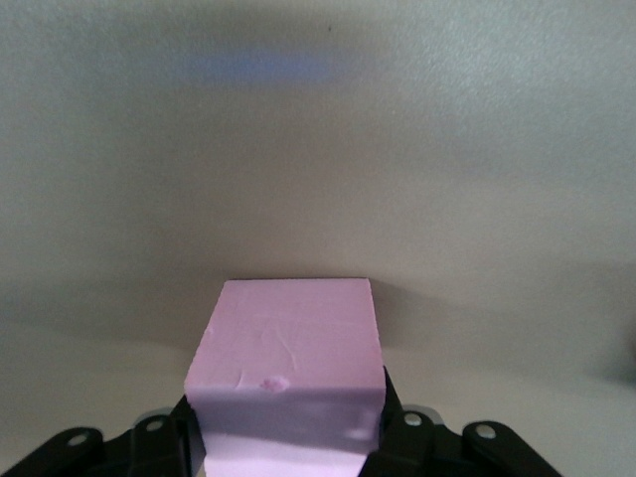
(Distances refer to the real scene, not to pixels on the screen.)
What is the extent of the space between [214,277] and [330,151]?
0.242 ft

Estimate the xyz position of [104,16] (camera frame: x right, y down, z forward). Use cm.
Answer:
(-7.0, -7.3, 12.4)

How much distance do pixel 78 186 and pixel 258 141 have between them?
7.5cm

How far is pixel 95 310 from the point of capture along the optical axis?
6.94 inches

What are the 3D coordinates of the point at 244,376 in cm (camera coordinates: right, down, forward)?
(-2.4, 4.3, 12.1)

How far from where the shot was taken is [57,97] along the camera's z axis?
0.444ft

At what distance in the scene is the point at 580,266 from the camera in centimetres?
15.6

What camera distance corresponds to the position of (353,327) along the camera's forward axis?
13.8 cm

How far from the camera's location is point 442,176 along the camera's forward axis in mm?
142

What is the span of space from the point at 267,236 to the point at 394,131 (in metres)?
0.06

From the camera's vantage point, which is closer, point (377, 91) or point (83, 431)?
point (83, 431)

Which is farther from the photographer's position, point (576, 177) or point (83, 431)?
point (576, 177)

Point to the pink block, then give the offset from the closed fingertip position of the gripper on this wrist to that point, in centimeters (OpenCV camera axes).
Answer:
[288, 348], offset (0.0, -2.3, -3.4)

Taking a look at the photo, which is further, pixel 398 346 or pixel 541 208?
pixel 398 346

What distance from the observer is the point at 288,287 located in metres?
0.16

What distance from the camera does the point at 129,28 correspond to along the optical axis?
0.12 metres

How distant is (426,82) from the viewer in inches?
5.06

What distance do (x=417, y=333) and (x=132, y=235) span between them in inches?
5.14
